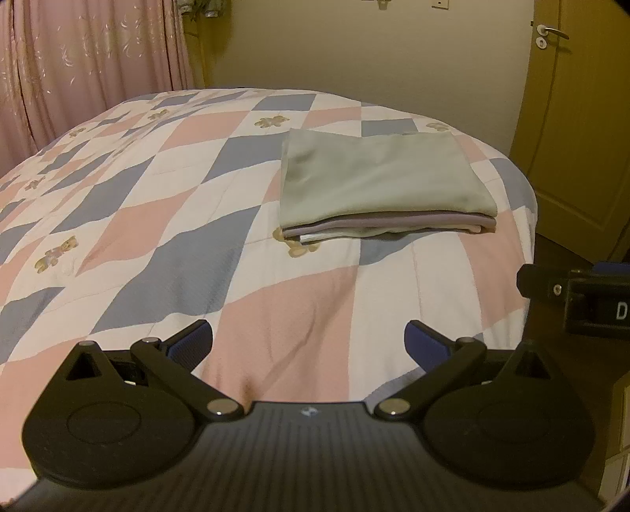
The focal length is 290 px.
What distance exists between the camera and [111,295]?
25.3 centimetres

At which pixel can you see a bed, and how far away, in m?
[158, 221], 0.355 m

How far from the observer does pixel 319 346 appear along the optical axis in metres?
0.22

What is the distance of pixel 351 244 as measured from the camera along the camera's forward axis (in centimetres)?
30.5

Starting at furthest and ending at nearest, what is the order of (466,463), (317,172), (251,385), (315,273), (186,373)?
1. (317,172)
2. (315,273)
3. (251,385)
4. (186,373)
5. (466,463)

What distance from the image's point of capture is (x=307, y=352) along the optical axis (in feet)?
0.71

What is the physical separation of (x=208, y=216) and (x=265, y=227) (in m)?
0.08

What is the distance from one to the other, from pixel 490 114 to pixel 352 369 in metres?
1.52

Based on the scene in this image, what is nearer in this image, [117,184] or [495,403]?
[495,403]

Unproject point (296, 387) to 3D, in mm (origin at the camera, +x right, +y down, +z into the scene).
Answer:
(-10, 94, 195)

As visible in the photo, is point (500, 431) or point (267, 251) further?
point (267, 251)

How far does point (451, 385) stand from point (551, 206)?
1.53 metres

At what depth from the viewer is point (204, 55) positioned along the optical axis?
168.3 centimetres

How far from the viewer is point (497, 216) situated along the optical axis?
34.3cm

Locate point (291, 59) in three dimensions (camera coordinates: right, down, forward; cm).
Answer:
(-11.4, -120.3, 153.9)

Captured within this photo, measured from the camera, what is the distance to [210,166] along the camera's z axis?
448 mm

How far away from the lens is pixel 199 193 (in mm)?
394

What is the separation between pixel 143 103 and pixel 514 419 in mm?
1314
